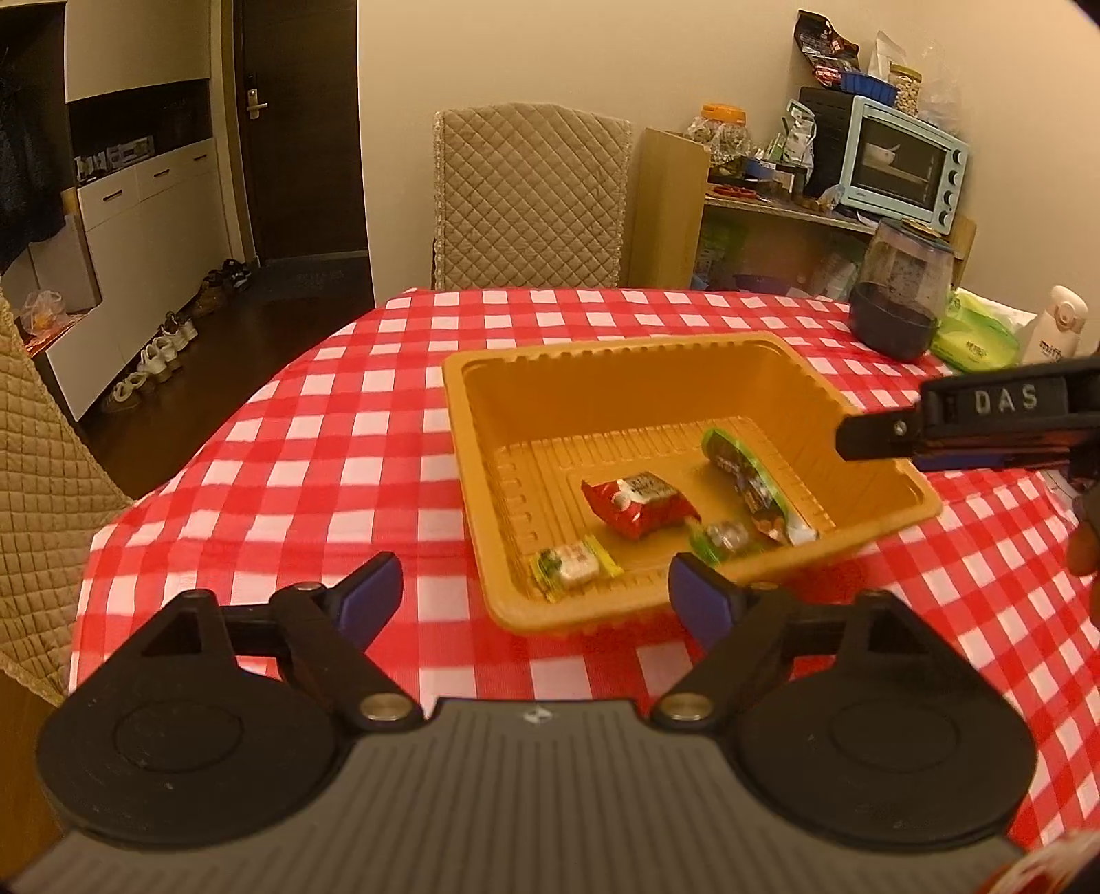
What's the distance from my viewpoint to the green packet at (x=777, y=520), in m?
0.286 meters
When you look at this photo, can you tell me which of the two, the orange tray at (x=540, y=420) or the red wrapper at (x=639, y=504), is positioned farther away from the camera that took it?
The orange tray
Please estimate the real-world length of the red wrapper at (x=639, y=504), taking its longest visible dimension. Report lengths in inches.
2.2 inches
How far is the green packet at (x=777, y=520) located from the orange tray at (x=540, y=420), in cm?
17.7 centimeters
